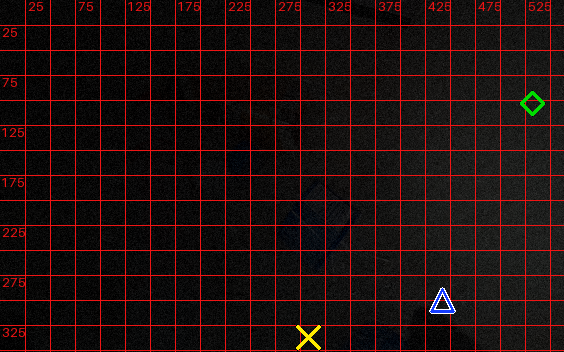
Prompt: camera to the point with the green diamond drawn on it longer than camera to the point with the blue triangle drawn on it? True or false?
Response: false

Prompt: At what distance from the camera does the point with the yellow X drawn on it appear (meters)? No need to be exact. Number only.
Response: 0.33

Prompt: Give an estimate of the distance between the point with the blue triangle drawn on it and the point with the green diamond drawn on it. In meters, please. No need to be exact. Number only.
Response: 0.15

